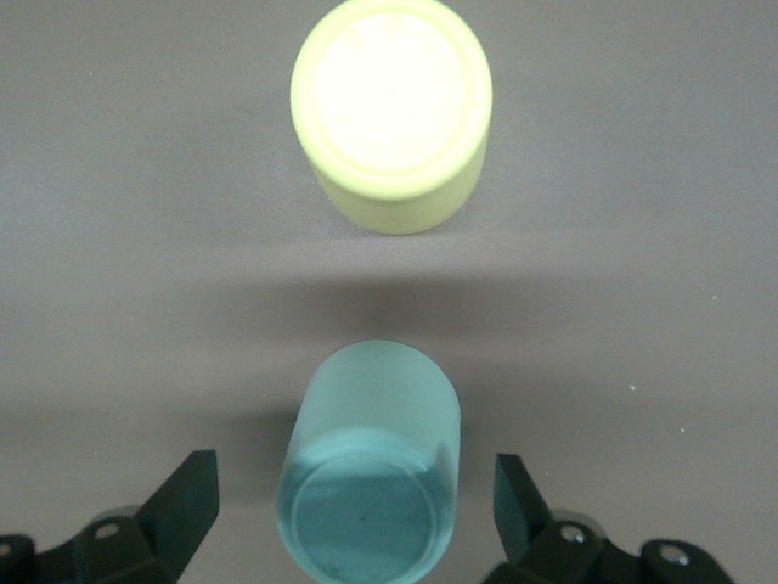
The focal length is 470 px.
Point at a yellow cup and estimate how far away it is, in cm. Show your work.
Position in the image: (392, 112)
Opposite edges: (292, 117), (490, 117)
Apparent span = 490 - 292 = 198 px
Actual span ≈ 5.5 cm
Depth = focal length * actual span / apparent span = 470 * 5.5 / 198 = 13.1 cm
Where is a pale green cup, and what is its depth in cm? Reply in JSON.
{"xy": [371, 473], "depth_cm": 13.9}
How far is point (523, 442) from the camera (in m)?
0.22
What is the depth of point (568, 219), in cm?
21.0
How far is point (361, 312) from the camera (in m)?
0.22
